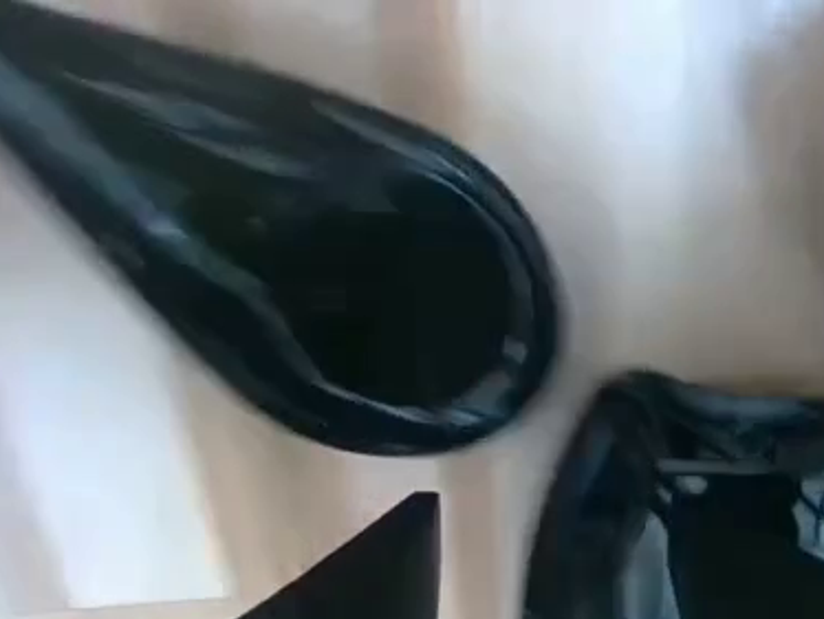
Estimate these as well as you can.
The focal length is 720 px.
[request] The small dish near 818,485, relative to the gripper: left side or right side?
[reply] Should be right.
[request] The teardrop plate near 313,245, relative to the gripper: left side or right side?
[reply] Should be left.
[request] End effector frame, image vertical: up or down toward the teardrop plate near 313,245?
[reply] Up, in the camera frame.
